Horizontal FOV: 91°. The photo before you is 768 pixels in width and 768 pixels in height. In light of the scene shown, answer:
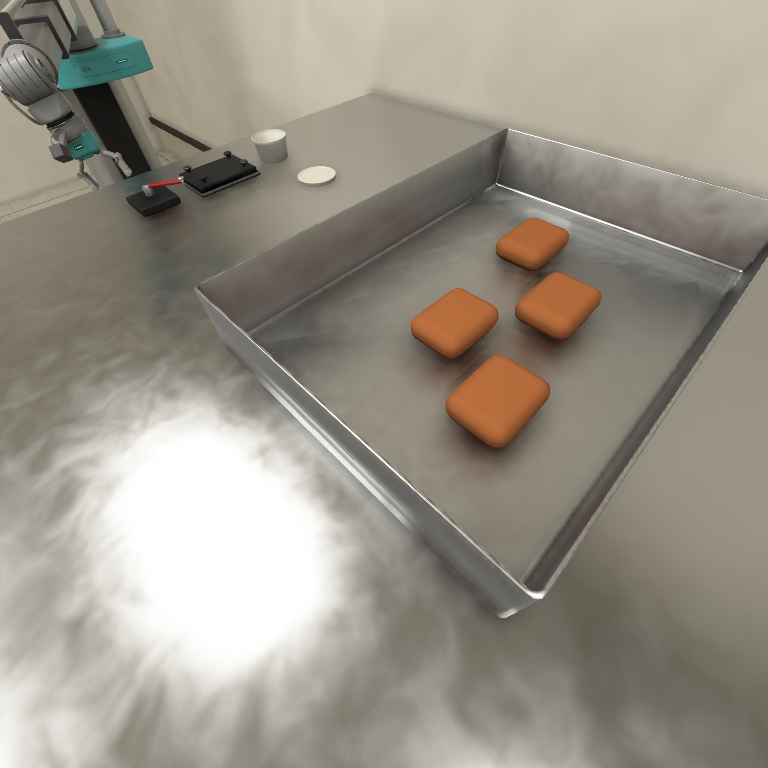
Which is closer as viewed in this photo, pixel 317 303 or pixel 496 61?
pixel 317 303

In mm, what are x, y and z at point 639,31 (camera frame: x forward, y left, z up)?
(844, -577, 797)

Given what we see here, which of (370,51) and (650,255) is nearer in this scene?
(650,255)

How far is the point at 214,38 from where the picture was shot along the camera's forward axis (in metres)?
1.970

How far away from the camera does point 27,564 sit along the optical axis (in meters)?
0.436

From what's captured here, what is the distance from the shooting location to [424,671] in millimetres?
361

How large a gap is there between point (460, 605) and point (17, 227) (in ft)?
4.198

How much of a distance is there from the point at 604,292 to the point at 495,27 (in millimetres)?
905

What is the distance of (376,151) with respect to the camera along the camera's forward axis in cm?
111.5

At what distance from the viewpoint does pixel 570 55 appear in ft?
3.136

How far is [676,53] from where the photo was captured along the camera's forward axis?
82.3 centimetres

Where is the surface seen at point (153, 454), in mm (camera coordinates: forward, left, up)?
(518, 320, -98)

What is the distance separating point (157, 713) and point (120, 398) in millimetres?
418

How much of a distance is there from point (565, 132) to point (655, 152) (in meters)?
0.244

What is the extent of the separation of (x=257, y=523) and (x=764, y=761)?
0.516m

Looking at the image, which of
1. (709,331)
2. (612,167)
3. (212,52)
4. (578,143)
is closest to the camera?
(709,331)

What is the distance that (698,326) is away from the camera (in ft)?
2.022

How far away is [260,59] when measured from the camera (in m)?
1.807

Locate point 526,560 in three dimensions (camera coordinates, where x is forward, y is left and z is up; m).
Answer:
(0.411, -0.157, -0.194)

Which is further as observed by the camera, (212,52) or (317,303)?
(212,52)

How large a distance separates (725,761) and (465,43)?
1.559m

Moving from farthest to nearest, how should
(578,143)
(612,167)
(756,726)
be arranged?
(578,143)
(612,167)
(756,726)

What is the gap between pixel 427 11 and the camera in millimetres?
1140
